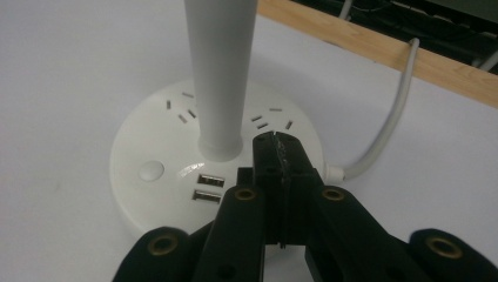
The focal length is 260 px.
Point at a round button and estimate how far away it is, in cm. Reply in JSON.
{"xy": [152, 172], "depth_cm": 12.7}
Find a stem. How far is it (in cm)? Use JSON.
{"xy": [220, 75], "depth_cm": 9.3}
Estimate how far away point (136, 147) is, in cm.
13.5
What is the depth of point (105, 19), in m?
0.250
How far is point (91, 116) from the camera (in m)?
0.179
